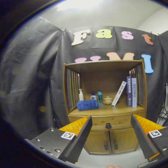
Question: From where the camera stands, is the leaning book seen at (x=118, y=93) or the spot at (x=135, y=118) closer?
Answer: The spot at (x=135, y=118) is nearer.

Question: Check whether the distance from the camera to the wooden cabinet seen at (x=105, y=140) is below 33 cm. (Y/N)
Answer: N

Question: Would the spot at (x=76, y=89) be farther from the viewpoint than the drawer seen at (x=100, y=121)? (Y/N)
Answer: Y

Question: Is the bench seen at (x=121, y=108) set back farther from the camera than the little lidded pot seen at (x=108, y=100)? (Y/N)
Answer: N

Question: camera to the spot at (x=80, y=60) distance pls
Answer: Its depth is about 91.6 cm.

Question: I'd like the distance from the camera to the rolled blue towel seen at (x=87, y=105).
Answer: I'd say 57.3 cm.

